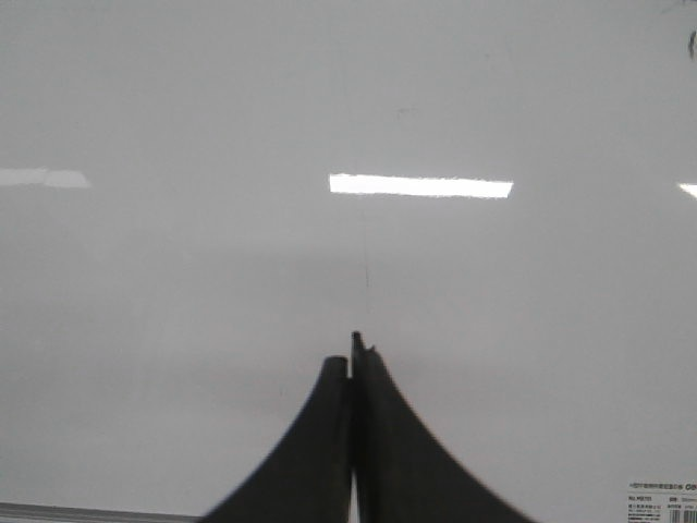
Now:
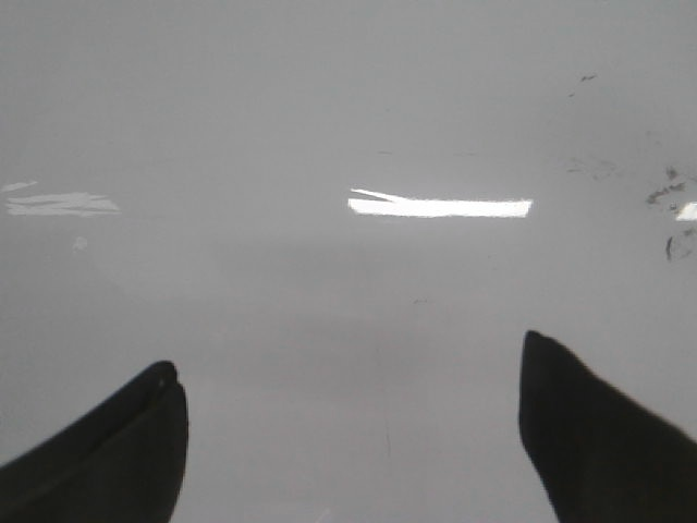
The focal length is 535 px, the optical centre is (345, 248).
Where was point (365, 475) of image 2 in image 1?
[340, 312]
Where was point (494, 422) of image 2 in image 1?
[490, 246]
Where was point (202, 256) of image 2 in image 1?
[150, 62]
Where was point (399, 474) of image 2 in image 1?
[379, 309]
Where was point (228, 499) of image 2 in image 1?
[180, 345]
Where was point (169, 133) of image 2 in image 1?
out of view
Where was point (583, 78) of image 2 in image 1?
out of view
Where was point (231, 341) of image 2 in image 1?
[185, 162]
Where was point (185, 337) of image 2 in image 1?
[131, 158]
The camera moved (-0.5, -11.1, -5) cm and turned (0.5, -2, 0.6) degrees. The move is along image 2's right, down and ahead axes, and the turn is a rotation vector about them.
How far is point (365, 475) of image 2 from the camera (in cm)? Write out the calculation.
Match in image 1: (340, 312)
Lens distortion: small
Without the rotation = (340, 312) rotated by (-0.5, 2, -0.6) degrees = (359, 317)
Parallax in y = 317 - 475 = -158 px
Pixels from centre = 317 - 248 = 69 px
Depth = (focal length × move down - pixels from centre × move ahead) / parallax = (535 × (-11.1) - 69 × (-5)) / (-158) = (-5938.5 - (-345)) / (-158) = -5593.5 / (-158) = 35.4 cm
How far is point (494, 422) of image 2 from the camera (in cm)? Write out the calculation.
Match in image 1: (490, 246)
Lens distortion: small
Without the rotation = (490, 246) rotated by (-0.5, 2, -0.6) degrees = (510, 249)
Parallax in y = 249 - 422 = -173 px
Pixels from centre = 249 - 248 = 1 px
Depth = (focal length × move down - pixels from centre × move ahead) / parallax = (535 × (-11.1) - 1 × (-5)) / (-173) = (-5938.5 - (-5)) / (-173) = -5933.5 / (-173) = 34.3 cm
